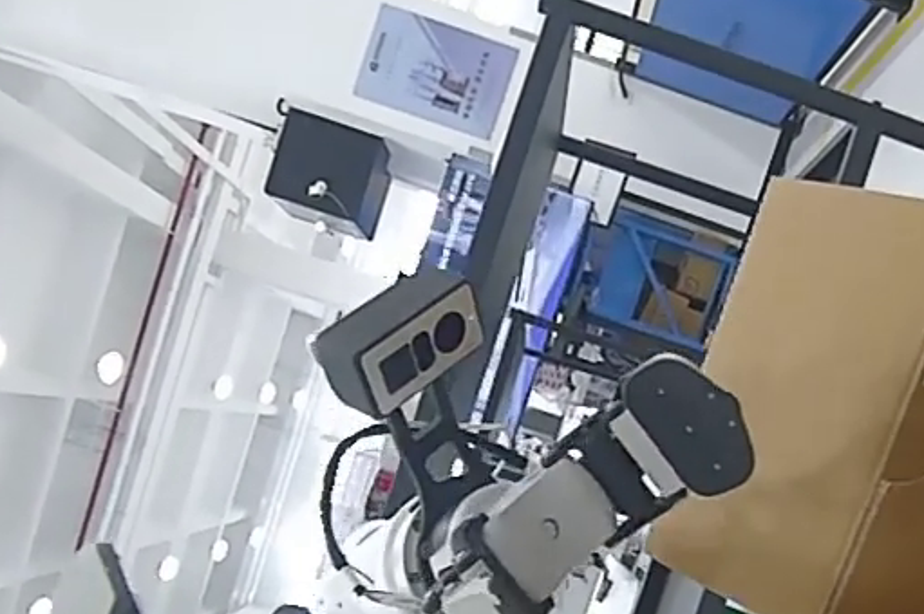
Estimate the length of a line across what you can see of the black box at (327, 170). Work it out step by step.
Real span ≈ 45.9 cm
Edge pixels: (276, 152), (386, 192)
Span in pixels = √((386 − 276)² + (192 − 152)²) = 117 px
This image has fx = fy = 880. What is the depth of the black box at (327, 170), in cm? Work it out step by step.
Depth = focal length × real span ÷ span in pixels = 880 × 45.9 ÷ 117 = 345.2 cm
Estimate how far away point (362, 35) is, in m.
3.17
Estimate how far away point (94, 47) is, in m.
3.16
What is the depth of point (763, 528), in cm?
44.4
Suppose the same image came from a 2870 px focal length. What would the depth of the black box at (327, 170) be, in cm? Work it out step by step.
Depth = focal length × real span ÷ span in pixels = 2870 × 45.9 ÷ 117 = 1125.9 cm
